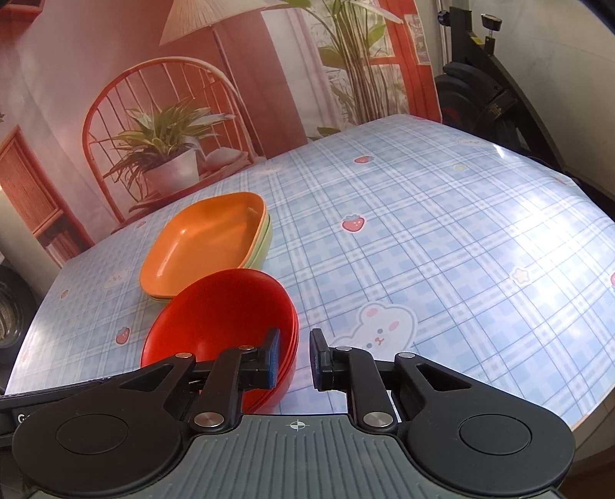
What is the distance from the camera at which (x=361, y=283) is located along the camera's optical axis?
0.240 metres

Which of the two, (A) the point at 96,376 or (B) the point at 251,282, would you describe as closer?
(B) the point at 251,282

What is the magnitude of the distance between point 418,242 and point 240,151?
1.733ft

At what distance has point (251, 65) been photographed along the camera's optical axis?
1.677 ft

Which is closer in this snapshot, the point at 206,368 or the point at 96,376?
the point at 206,368

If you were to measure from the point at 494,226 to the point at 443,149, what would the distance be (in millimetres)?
190

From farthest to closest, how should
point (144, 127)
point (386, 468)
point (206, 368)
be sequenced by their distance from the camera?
point (144, 127)
point (206, 368)
point (386, 468)

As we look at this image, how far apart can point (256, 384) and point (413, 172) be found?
1.131 feet

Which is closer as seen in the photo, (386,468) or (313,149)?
(386,468)

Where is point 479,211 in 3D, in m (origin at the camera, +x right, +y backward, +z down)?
(0.194, -0.253, -0.059)

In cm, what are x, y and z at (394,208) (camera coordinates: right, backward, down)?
(11.0, -30.0, -6.6)

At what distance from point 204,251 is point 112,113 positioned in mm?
485

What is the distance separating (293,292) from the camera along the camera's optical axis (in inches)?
10.22

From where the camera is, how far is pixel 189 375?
8.0cm

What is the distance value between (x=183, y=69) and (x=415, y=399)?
0.676 m

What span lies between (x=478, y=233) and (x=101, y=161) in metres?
0.758

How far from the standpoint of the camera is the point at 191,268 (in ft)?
1.031

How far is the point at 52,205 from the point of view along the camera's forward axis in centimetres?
56.9

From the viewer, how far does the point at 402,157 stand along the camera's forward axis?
377mm

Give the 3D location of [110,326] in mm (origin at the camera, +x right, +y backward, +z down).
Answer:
(-243, -318, 77)

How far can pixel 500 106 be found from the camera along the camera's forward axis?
1.577 feet

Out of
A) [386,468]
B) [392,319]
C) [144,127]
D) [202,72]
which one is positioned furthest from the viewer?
[144,127]

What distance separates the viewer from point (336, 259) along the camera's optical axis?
272mm
